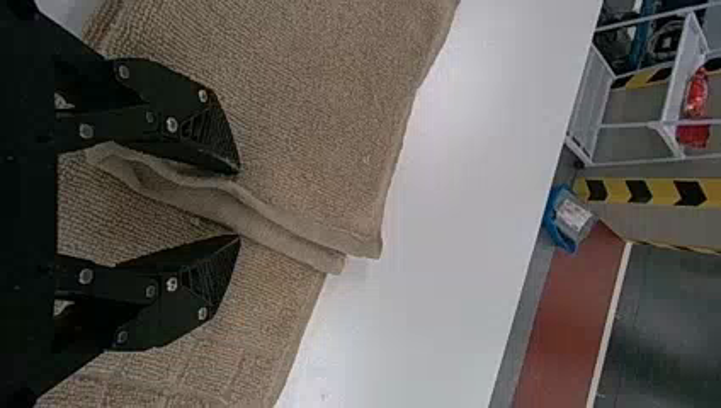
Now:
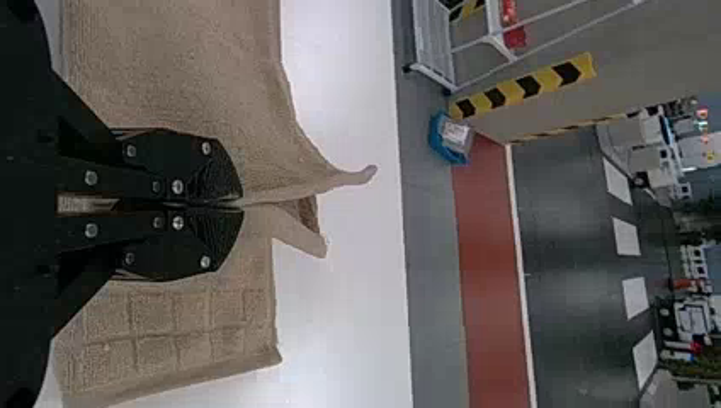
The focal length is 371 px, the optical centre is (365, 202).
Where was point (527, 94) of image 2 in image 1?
[683, 201]
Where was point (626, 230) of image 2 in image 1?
out of view
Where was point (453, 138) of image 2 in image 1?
[568, 220]
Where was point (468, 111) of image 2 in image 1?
[597, 194]
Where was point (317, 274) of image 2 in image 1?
out of view
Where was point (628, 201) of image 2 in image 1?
out of view
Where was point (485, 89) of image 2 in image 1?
[629, 177]
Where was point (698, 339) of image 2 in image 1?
out of view
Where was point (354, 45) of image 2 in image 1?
[508, 153]
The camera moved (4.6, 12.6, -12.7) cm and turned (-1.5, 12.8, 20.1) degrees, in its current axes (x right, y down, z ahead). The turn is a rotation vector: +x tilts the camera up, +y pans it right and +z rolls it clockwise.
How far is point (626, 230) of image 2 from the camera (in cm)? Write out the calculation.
Match in image 1: out of view, so can't triangulate
Depth by eye ≈ 622.0 cm
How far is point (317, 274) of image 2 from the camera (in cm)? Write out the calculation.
Match in image 1: out of view, so can't triangulate
Depth by eye ≈ 39.6 cm
